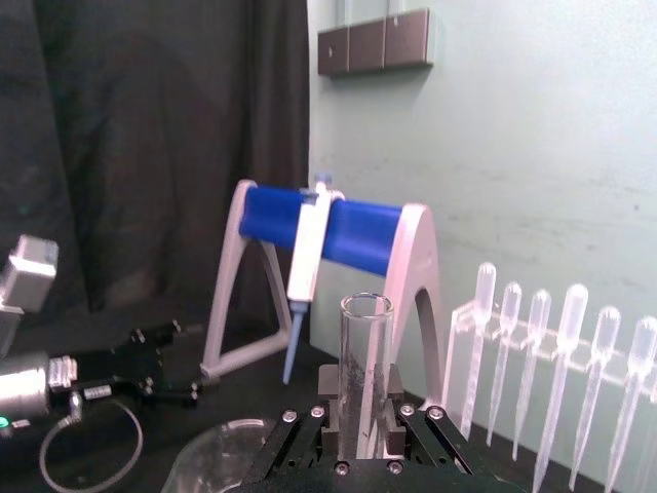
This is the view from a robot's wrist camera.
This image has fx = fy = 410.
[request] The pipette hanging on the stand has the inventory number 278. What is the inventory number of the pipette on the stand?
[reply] The pipette's inventory number is 278.
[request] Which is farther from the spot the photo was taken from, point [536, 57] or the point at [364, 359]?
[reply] Of point [536, 57] and the point at [364, 359], the camera is farther from point [536, 57].
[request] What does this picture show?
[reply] It shows a robot gripper holding a clear glass tube in a lab setting, with a pipette on a stand and a rack of plastic droppers nearby.
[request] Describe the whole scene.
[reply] A black gripper holds a clear glass tube upright at the bottom of the view, above a dark work surface. Behind it, a white and blue pipette hangs on a stand with a blue crossbar, and a clear rack of plastic droppers stands to the right. A dark curtain and part of another robotic device are on the left, next to a pale wall.
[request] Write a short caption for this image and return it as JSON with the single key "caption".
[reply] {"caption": "A robot gripper holding a glass tube near a pipette stand and a rack of droppers"}
